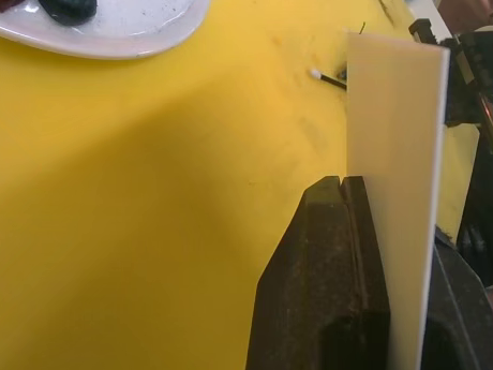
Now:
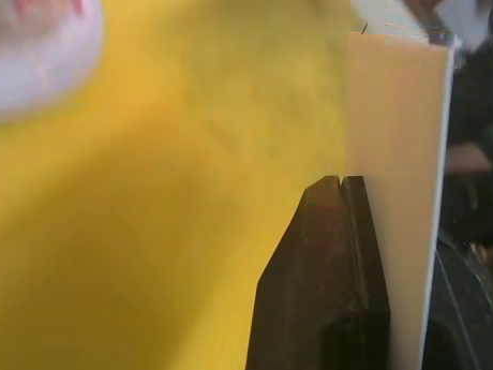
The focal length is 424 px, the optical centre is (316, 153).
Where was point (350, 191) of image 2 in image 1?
on the gripper
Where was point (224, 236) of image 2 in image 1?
hidden
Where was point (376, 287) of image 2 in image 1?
on the gripper
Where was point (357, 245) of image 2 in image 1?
on the gripper
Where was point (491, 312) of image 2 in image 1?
on the gripper
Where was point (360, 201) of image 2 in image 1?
on the gripper
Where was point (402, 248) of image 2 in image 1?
on the gripper
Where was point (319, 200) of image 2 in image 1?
on the gripper
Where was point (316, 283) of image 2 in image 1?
on the gripper
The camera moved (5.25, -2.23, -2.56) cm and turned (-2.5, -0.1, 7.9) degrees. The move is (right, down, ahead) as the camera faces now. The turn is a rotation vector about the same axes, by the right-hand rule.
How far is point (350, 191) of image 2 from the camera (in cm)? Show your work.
Same point in image 1: it moves with the camera, so can't triangulate
Depth by eye ≈ 7.6 cm
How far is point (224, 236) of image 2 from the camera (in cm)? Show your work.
Same point in image 1: hidden, so can't triangulate
Depth by eye ≈ 20.7 cm
